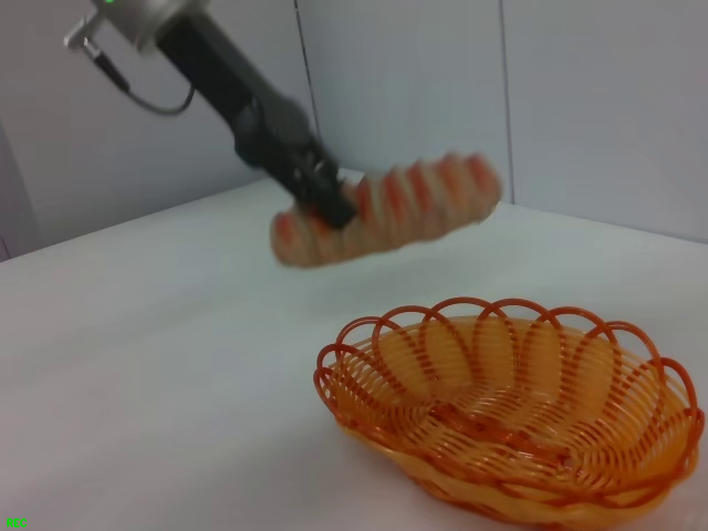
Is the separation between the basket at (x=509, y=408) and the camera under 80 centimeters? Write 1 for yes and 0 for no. 1
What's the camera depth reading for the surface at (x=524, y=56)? 61.3 centimeters.
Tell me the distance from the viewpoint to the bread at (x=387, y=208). 42.2 centimeters.
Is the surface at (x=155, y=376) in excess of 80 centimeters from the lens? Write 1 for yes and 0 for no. 0
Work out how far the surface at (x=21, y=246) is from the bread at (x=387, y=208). 69.1 centimeters.
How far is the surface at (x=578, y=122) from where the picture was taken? 58.9 centimeters.
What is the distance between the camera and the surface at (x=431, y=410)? 37.3 centimeters.
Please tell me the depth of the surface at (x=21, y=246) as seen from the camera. 92.0 centimeters.
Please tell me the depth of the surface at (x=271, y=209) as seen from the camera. 84.0 centimeters.
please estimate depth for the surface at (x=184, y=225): 83.8 centimeters.
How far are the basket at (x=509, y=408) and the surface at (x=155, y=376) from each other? 25.5 centimeters.
